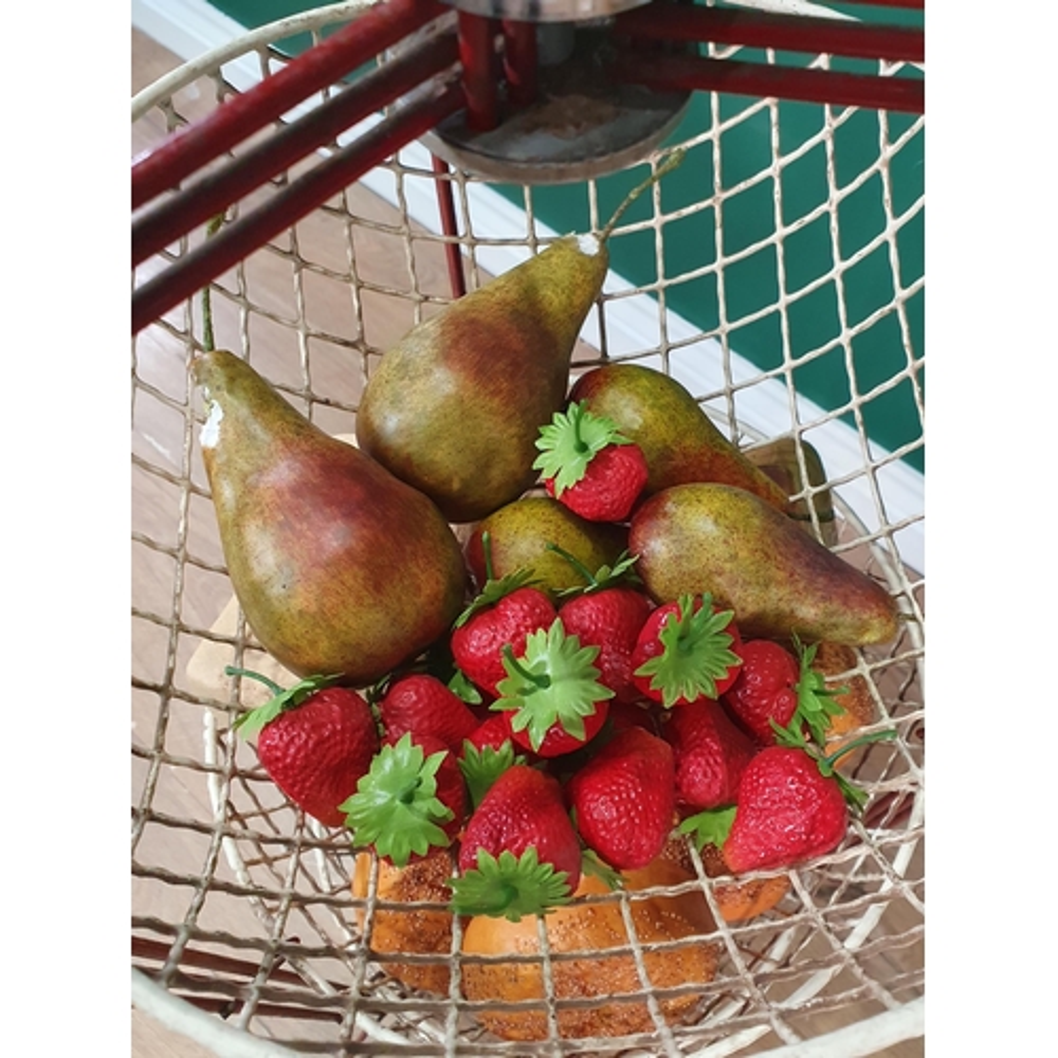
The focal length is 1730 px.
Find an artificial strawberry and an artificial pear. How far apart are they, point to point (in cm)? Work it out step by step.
Artificial strawberry: at (783, 807), depth ≈ 51.5 cm
Artificial pear: at (487, 377), depth ≈ 56.2 cm
Difference in the image plane ≈ 15.9 cm
Depth difference = 56.2 − 51.5 = 4.7 cm
Total distance = √(difference in the image plane² + depth difference²) = √(15.9² + 4.7²) = 16.6 cm
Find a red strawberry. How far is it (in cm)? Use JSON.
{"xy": [312, 741], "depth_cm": 51.4}
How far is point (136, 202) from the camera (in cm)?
35.6
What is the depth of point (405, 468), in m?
0.567
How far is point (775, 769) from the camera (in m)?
0.522
